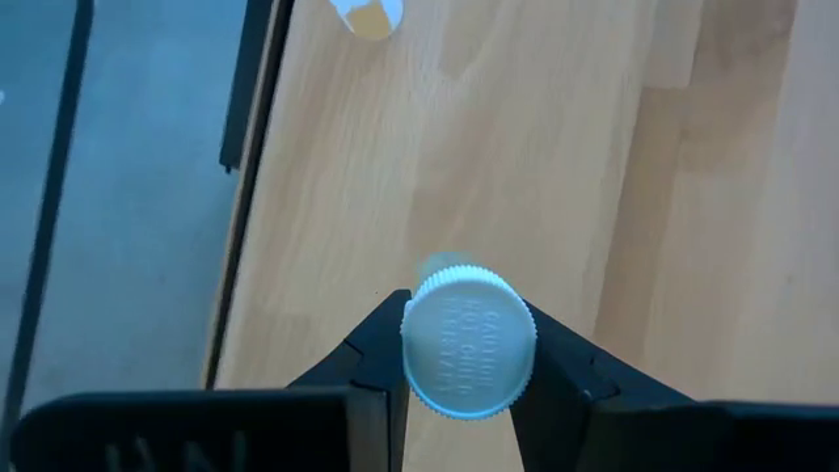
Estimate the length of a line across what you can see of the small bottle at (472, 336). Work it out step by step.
Real span: about 2.4 cm
Opposite edges: (403, 336), (535, 336)
Span in the image = 535 - 403 = 132 px
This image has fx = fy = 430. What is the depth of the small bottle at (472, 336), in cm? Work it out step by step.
Distance = focal length * real span / span in the image = 430 * 2.4 / 132 = 7.8 cm
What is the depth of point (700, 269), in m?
0.242
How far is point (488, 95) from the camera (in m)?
0.222
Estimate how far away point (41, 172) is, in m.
1.370
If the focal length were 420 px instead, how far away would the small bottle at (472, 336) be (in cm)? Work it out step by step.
Distance = focal length * real span / span in the image = 420 * 2.4 / 132 = 7.6 cm
